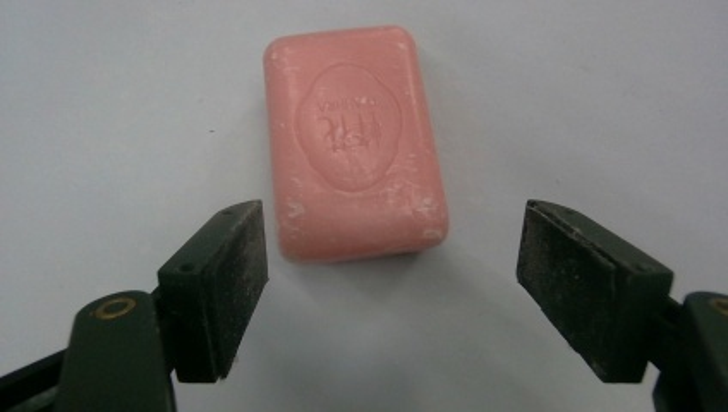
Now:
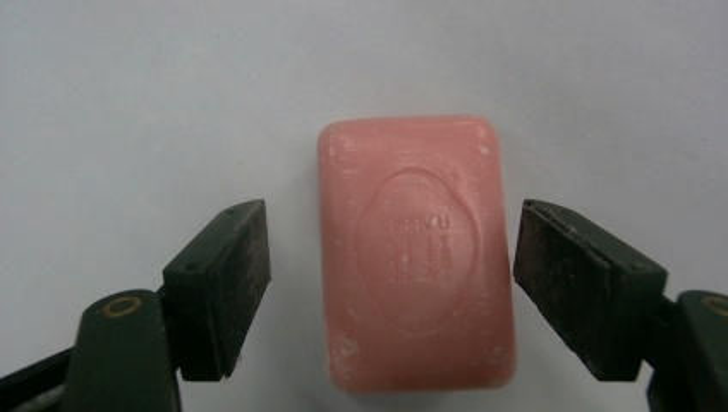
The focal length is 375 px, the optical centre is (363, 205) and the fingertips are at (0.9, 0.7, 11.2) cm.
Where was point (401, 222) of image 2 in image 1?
[335, 104]
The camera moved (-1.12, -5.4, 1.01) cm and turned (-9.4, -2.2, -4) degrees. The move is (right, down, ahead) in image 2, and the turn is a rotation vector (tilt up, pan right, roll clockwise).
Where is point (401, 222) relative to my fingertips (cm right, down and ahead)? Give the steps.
Same point in image 1: (335, 104)
Lens distortion: small
Corrected for the turn = (335, 104) rotated by (9.4, 2.2, 4) degrees = (358, 33)
Shift in y = 33 − 222 = -189 px
Pixels from centre = 33 − 205 = -172 px
Depth = (focal length × move down − pixels from centre × move ahead) ÷ shift = (375 × (-5.4) − (-172) × 1.01) ÷ (-189) = (-2025 − (-173.72)) ÷ (-189) = -1851.28 ÷ (-189) = 9.8 cm
Right of the camera = (x − centre x) × depth ÷ focal length = (401 − 363) × 9.8 ÷ 375 = 1.0 cm
Down from the camera = (y − centre y) × depth ÷ focal length = (222 − 205) × 9.8 ÷ 375 = 0.4 cm
Offset = (right, down, depth) − fingertips = (1.0, 0.4, 9.8) − (0.9, 0.7, 11.2) = (0.1, -0.3, -1.4) cm
If I closed now, would that point be between the fingertips? yes
